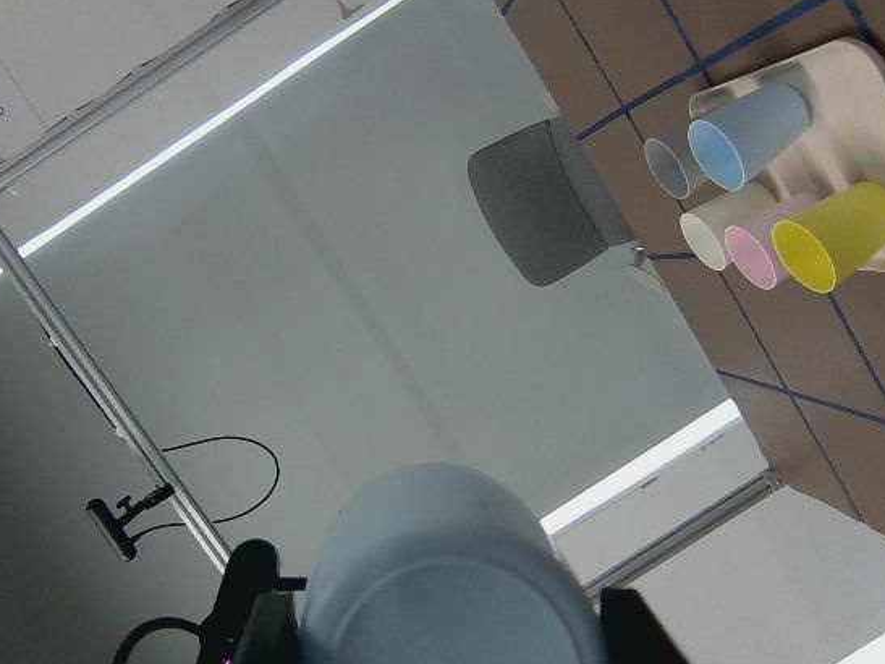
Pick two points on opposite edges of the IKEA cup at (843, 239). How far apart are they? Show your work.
True size ~ 6.7 cm
Opposite edges: (824, 199), (858, 268)
Size in the image = sqrt((858 - 824)**2 + (268 - 199)**2) = 77 px
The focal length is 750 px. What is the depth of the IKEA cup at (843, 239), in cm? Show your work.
Distance = focal length * true size / size in the image = 750 * 6.7 / 77 = 65.3 cm
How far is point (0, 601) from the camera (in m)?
2.306
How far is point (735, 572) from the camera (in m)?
2.315
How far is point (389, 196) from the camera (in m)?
2.188
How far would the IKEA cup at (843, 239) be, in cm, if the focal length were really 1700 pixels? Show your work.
Distance = focal length * true size / size in the image = 1700 * 6.7 / 77 = 147.9 cm
